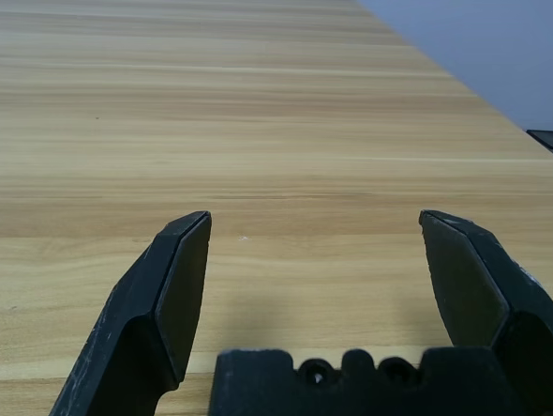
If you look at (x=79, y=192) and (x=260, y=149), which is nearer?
(x=79, y=192)

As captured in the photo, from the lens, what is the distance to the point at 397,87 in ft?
1.43

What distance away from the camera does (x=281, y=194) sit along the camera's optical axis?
239mm

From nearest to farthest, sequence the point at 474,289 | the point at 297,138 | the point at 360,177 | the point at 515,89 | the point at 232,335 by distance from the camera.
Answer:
the point at 474,289
the point at 232,335
the point at 360,177
the point at 297,138
the point at 515,89

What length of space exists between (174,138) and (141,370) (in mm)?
240

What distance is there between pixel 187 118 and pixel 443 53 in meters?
1.01

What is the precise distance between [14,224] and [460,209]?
0.872ft

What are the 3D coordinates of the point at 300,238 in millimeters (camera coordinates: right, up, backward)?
(13, -17, -205)

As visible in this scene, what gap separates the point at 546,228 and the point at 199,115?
11.01 inches

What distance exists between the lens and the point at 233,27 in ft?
2.03

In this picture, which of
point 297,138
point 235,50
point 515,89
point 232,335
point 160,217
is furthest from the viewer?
point 515,89

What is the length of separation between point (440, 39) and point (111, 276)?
115.0cm

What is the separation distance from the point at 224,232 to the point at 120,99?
22.6 cm

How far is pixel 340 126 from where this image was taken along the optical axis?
1.097 feet

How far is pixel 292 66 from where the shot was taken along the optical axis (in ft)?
1.56

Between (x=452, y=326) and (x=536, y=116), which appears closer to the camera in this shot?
(x=452, y=326)

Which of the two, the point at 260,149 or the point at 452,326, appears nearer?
the point at 452,326

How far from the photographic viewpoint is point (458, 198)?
24.8 cm

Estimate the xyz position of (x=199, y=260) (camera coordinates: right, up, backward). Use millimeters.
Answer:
(-23, -16, -112)

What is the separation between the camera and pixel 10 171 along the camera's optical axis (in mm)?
244

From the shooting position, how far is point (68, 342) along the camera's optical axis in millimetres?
147

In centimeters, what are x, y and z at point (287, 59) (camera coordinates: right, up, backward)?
(1.4, 19.9, -49.6)

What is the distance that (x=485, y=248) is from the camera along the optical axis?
0.09 metres
